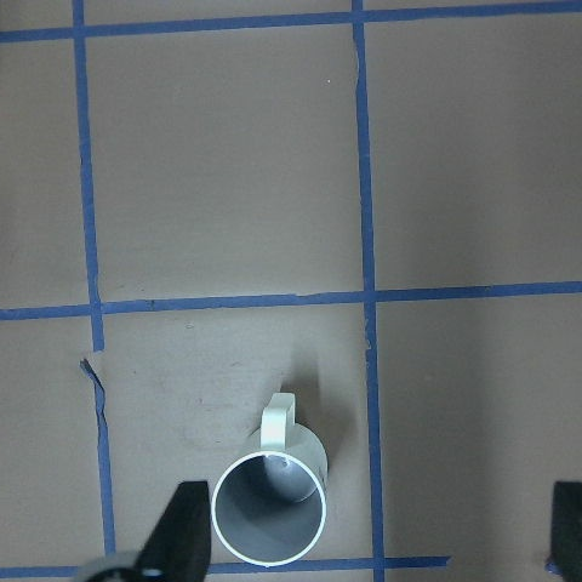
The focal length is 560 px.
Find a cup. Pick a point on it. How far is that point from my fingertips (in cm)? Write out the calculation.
Where the fingertips would meet: pixel (376, 494), depth: about 16.0 cm
Cup: pixel (269, 502), depth: about 48.3 cm
Ahead = object depth - fingertip depth = 48.3 - 16.0 = 32.3 cm
Right of the fingertips: about -6.7 cm
Down from the fingertips: about 12.2 cm
Straight-line distance = sqrt(ahead^2 + right^2 + down^2) = sqrt(32.3^2 + (-6.7)^2 + 12.2^2) = 35.2 cm
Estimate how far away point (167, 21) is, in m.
0.478
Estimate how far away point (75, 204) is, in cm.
48.9
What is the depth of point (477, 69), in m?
0.477
